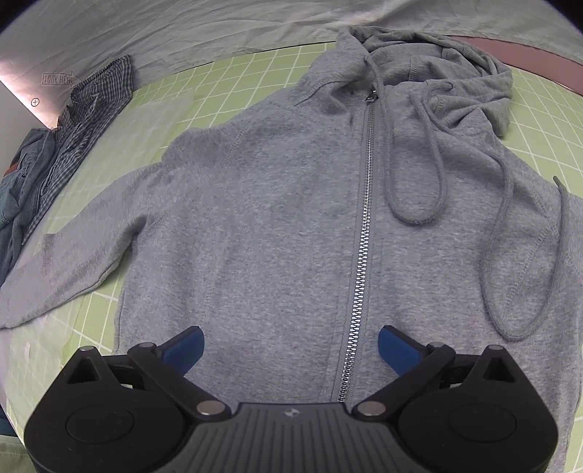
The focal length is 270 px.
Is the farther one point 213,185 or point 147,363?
point 213,185

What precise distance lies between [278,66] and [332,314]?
34.0 centimetres

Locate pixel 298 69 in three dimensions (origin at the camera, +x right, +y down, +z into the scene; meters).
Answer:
(0.009, -0.254, 0.286)

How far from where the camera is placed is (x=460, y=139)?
15.7cm

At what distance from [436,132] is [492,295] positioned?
0.382 ft

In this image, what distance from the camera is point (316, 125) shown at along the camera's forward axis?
196 mm

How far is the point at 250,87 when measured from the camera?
0.292m

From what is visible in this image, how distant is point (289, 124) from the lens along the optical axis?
0.201 m

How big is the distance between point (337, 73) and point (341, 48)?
5.7 centimetres

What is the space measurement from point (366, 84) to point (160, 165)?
0.218 m

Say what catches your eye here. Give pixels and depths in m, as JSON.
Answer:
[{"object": "hoodie", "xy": [273, 218], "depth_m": 0.180}]

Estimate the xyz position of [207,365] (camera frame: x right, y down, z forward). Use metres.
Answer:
(-0.052, 0.063, 0.158)

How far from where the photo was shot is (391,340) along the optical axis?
0.119 meters

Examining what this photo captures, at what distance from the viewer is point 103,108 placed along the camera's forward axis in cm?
40.7

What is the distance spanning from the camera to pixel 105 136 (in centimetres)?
37.1

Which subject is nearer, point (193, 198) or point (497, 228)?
point (497, 228)

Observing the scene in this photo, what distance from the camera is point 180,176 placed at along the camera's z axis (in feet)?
0.747

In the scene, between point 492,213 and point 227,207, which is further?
point 227,207
